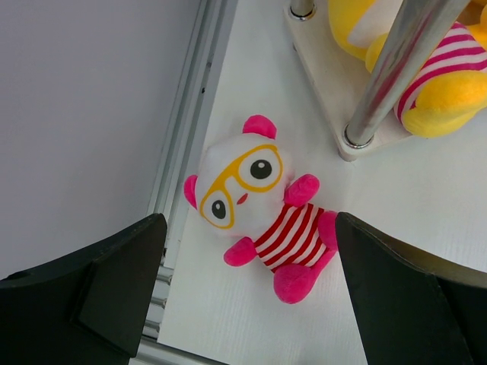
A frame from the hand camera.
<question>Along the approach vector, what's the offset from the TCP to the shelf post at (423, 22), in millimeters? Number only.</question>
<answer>56</answer>
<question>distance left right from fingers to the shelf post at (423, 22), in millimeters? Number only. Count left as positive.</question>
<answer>-76</answer>
